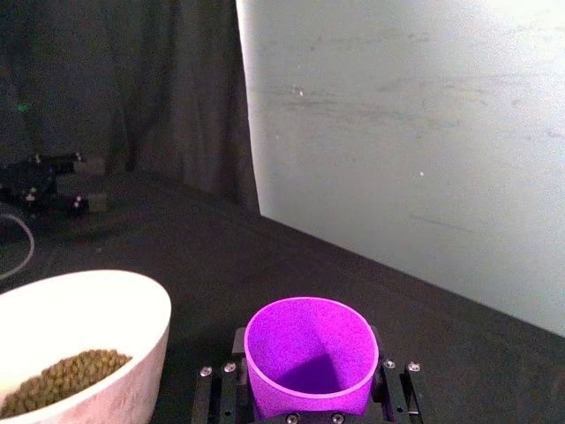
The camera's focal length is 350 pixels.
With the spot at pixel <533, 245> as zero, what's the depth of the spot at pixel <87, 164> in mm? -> -146 mm
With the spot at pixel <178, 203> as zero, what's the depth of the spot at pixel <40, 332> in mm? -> -387 mm
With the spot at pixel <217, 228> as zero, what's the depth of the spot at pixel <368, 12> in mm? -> 135 mm
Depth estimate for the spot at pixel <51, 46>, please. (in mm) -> 717 mm
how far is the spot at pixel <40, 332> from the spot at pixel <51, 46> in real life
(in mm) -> 710 mm
